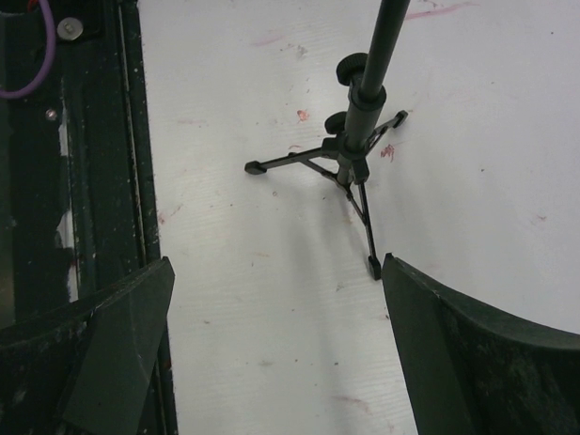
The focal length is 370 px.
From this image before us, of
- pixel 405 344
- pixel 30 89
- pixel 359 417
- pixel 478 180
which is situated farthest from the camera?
pixel 30 89

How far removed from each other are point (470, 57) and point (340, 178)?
20.2cm

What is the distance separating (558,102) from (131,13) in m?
0.466

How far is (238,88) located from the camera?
0.384 metres

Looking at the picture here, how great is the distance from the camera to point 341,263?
340mm

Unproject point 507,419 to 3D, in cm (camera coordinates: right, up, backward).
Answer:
(4.0, -3.7, -6.7)

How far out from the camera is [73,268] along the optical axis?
0.352 meters

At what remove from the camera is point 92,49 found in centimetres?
40.4

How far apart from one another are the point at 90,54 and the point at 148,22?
0.237 feet

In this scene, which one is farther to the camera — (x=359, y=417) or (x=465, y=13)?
(x=465, y=13)

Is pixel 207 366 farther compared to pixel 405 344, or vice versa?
pixel 207 366

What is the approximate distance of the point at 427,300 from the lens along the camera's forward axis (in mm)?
102

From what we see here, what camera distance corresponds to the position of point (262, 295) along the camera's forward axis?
1.111ft

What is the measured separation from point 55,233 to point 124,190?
0.078 m

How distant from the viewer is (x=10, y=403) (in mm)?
64

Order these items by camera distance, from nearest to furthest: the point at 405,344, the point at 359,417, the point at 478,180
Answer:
1. the point at 405,344
2. the point at 359,417
3. the point at 478,180

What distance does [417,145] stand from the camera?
0.360 metres

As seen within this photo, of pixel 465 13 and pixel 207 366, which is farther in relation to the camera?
pixel 465 13

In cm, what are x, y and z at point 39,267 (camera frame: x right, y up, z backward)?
(-24.3, -4.8, -35.4)

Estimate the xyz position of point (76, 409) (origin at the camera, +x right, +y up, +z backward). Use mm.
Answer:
(-48, -43, -82)

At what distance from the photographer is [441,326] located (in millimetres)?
92

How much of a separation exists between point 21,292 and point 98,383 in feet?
1.096

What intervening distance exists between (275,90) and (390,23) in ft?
0.832
